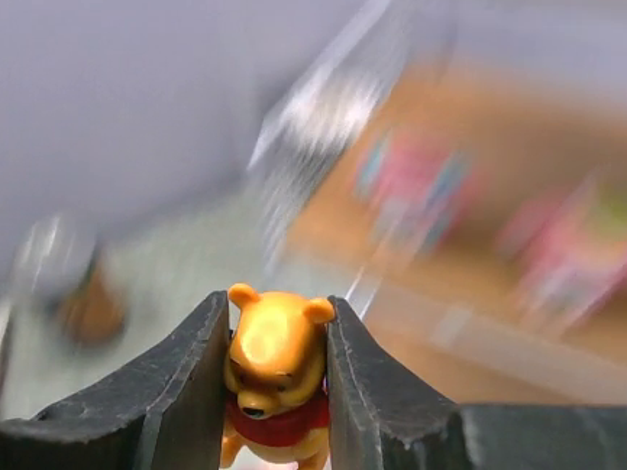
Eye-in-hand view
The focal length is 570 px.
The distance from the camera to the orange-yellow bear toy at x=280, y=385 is 117mm.
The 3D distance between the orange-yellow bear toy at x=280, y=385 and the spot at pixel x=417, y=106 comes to 311mm.
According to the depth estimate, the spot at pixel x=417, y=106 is 393mm from the camera.
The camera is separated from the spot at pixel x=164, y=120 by 604mm.
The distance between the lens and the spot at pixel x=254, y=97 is 647mm.
